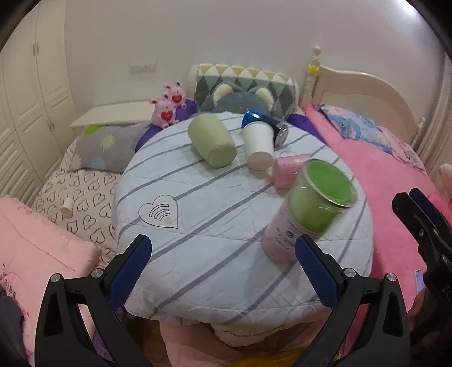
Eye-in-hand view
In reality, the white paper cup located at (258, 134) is 5.8 cm wide.
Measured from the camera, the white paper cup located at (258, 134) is 33.3 cm away.
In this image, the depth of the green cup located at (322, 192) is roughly 13.2 cm.
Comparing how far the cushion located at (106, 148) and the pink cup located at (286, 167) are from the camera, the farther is the cushion.
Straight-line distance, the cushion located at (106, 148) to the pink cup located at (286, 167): 102.3 cm.
